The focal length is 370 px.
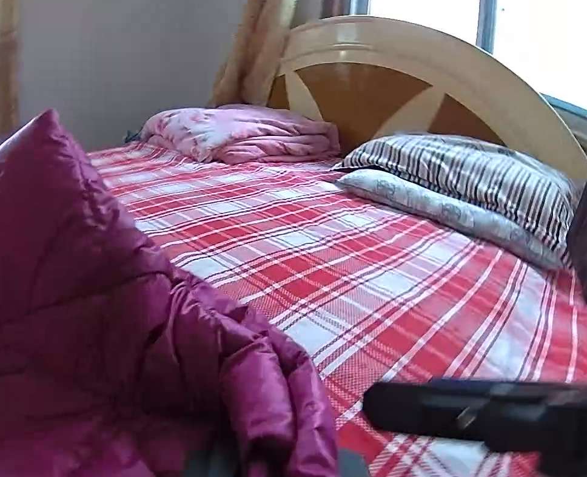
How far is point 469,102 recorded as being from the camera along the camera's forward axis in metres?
1.01

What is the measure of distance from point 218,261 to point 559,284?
0.61m

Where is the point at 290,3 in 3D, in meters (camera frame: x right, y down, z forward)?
(0.002, -1.011, 1.356)

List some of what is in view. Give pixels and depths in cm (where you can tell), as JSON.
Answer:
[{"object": "folded pink quilt", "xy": [248, 134], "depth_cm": 112.6}, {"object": "curved wooden headboard", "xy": [419, 83], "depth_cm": 111.7}, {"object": "magenta puffer jacket", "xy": [23, 331]}, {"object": "striped pillow", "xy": [467, 179], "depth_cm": 80.3}]

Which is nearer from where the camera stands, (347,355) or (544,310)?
(347,355)

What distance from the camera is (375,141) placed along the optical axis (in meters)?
0.98

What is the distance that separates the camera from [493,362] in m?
0.32

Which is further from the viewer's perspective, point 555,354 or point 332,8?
point 332,8

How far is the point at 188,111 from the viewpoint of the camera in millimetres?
1216

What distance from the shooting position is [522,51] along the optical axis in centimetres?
98.2

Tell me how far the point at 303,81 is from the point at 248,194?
878 millimetres

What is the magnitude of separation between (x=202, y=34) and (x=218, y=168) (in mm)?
1373

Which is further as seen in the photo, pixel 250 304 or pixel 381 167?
pixel 381 167

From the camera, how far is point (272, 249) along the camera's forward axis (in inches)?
20.03

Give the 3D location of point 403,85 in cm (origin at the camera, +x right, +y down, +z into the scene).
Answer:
(36.8, -53.2, 115.8)

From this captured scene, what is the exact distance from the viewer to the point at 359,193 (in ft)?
2.88

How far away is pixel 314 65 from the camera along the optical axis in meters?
1.38

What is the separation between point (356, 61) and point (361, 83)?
8.8 cm
